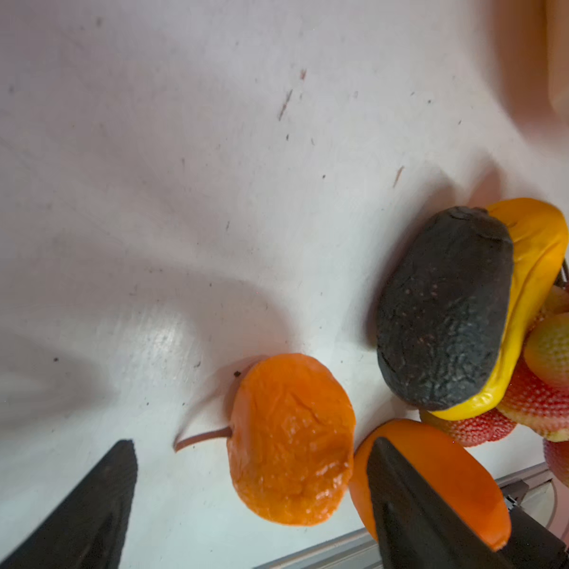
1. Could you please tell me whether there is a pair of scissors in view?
No, there isn't.
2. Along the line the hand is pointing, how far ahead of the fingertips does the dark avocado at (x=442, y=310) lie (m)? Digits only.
0.049
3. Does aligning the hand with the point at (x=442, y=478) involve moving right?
yes
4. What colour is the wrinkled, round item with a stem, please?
It is orange.
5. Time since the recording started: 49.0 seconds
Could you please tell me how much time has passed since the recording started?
49.0 seconds have passed since the recording started.
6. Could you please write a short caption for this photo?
A gripper reaches towards a group of colourful fruit on a pale, speckled surface.
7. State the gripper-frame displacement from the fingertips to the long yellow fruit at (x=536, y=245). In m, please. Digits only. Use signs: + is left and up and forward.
[-0.138, 0.034, 0.077]
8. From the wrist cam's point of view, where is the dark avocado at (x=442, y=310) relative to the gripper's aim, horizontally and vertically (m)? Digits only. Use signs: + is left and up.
[-0.082, 0.019]
